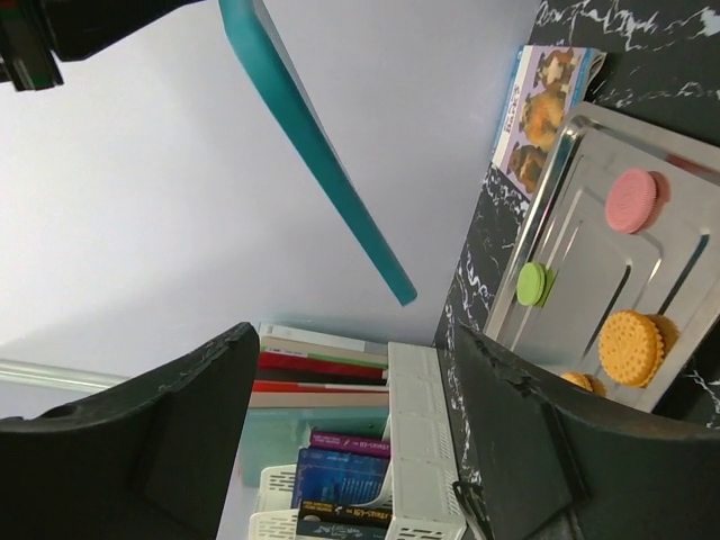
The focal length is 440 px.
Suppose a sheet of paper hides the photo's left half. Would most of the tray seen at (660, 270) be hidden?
no
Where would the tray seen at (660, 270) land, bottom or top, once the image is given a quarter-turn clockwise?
bottom
